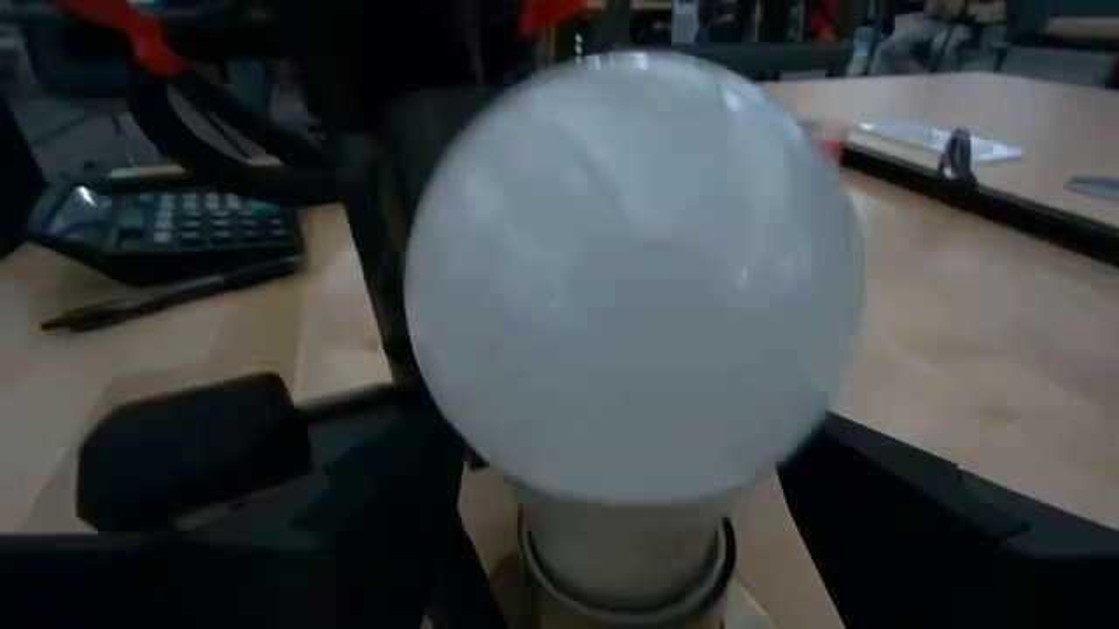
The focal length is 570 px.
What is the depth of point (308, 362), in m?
0.29
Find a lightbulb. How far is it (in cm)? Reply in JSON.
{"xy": [635, 278], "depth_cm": 6.4}
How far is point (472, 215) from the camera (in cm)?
6.8
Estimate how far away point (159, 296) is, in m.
0.33
